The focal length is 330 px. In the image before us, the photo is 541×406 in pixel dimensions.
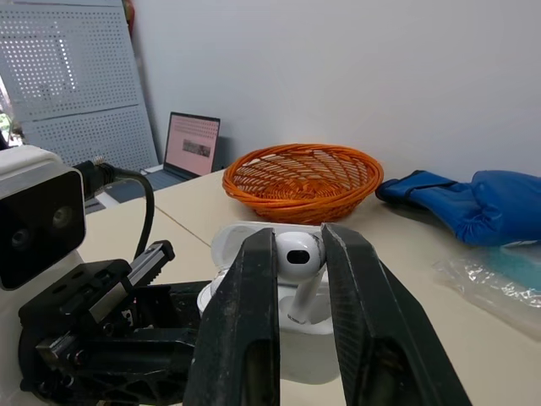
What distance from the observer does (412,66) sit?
0.554m

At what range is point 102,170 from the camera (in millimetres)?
146

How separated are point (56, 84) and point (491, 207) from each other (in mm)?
1282

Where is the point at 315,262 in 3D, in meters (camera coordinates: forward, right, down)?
(0.094, 0.012, 0.016)

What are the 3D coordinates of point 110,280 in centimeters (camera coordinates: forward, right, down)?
(13.6, -6.7, 3.1)

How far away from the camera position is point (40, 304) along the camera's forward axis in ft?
0.388

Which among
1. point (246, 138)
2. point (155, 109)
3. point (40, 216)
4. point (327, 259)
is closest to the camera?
point (327, 259)

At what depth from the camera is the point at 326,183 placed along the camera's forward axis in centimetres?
63.7

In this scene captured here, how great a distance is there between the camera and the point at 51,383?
0.118 m

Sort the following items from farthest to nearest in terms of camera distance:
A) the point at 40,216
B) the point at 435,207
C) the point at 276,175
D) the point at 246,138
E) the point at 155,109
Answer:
the point at 155,109 > the point at 246,138 > the point at 276,175 > the point at 435,207 > the point at 40,216

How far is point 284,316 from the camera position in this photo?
0.102 metres

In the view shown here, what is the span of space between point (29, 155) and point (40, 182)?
0.013 meters

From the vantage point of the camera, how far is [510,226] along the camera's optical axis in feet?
1.223

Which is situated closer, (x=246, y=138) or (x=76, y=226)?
(x=76, y=226)

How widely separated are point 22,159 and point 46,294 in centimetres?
5.1

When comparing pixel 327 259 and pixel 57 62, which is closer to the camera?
pixel 327 259

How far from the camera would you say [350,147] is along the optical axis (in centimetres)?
68.8

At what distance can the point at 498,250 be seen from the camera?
0.400 m

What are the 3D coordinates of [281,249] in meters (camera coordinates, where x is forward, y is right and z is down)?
(0.094, 0.003, 0.013)

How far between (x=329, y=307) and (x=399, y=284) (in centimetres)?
3.4

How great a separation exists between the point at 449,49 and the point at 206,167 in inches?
26.55

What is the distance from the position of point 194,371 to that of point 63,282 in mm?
105
